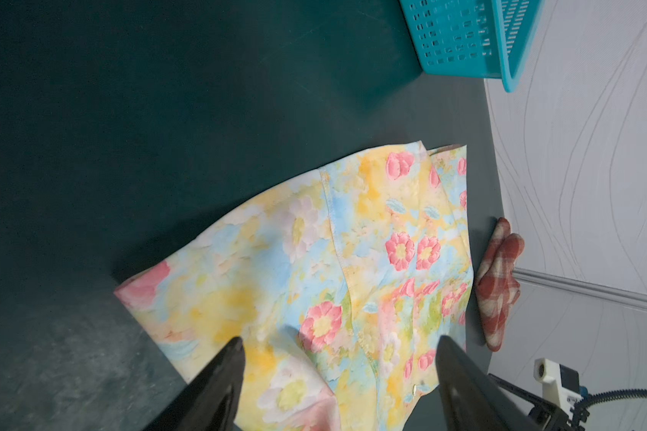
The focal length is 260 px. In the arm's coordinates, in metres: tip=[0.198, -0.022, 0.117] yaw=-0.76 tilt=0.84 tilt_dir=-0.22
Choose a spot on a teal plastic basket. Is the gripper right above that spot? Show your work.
Teal plastic basket: at (471, 27)
Where the gripper would land: (228, 284)
Gap right in the picture: about 0.223 m
Gap up in the picture: about 0.211 m
Picture right, in the arm's axes = (cos(yaw), sin(yaw)) = (cos(-0.76), sin(-0.76)) = (0.725, -0.689)
Picture up, in the arm's axes = (-sin(yaw), cos(yaw)) = (0.689, 0.725)
Move = gap right * picture right + gap up * picture up = 0.223 * (0.725, -0.689) + 0.211 * (0.689, 0.725) = (0.307, -0.001) m
Goal = tip + move = (0.198, -0.022) + (0.307, -0.001) = (0.505, -0.023) m
Length of the move = sqrt(0.307^2 + (-0.001)^2) = 0.307 m
Lined up (within 0.02 m)? 0.307 >= 0.02, so no
